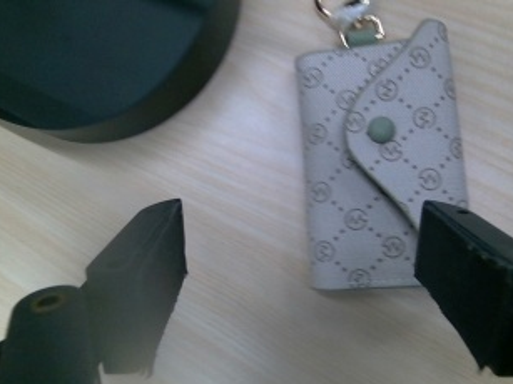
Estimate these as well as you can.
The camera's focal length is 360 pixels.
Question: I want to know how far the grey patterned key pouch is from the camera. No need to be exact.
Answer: 14 centimeters

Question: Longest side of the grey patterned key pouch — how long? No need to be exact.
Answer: 10 centimeters

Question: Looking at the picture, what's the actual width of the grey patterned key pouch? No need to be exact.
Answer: 6 centimeters

